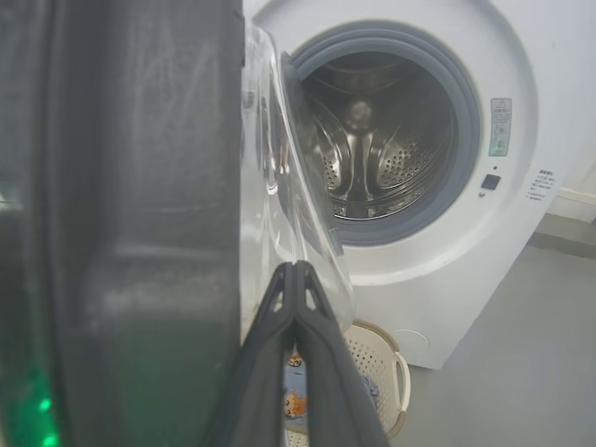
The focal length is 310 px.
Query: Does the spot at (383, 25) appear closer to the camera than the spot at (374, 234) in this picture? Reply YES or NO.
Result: YES
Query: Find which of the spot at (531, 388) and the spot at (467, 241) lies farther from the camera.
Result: the spot at (531, 388)
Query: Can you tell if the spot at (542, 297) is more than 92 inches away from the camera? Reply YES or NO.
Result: NO
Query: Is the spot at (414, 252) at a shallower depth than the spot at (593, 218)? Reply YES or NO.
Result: YES
